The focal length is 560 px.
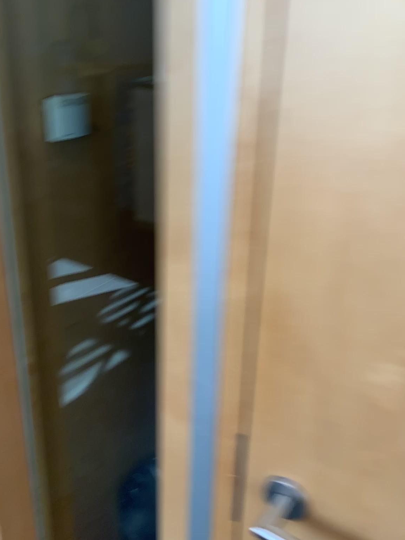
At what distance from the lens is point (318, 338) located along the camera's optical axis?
57 cm

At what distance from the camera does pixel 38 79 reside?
1000 millimetres

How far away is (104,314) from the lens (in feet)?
3.83

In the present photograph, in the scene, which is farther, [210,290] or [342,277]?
[210,290]

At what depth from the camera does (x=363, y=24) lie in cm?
44

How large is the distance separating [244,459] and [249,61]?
0.46m

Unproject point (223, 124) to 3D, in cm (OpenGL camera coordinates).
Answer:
(2, 14, -55)

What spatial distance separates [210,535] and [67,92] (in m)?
0.80

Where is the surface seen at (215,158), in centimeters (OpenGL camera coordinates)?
(1, 11, -57)

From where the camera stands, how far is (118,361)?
4.81ft

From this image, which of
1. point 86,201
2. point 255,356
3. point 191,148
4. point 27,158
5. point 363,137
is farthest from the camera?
point 86,201

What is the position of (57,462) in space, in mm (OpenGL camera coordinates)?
(-344, -455, -1336)

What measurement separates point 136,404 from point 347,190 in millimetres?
1222

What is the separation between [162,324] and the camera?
748 mm

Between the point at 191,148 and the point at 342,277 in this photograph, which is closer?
the point at 342,277

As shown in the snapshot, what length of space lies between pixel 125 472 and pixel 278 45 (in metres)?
1.43

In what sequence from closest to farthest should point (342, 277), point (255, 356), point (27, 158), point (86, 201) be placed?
point (342, 277) → point (255, 356) → point (27, 158) → point (86, 201)

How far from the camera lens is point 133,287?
4.27 feet

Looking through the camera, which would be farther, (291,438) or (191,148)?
(291,438)

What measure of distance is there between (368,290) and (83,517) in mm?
1243

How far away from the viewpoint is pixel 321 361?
1.89ft

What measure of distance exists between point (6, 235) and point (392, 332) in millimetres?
674

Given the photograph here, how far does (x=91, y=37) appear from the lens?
1051 mm
